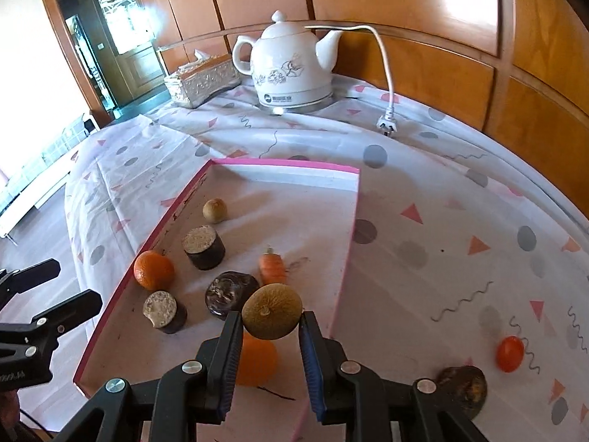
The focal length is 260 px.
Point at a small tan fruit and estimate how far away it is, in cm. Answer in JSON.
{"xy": [272, 311], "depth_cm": 11.0}
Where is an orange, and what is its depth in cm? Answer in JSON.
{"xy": [154, 270], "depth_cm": 21.1}
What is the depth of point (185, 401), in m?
0.062
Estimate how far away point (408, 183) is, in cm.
26.3
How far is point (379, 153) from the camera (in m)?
0.280
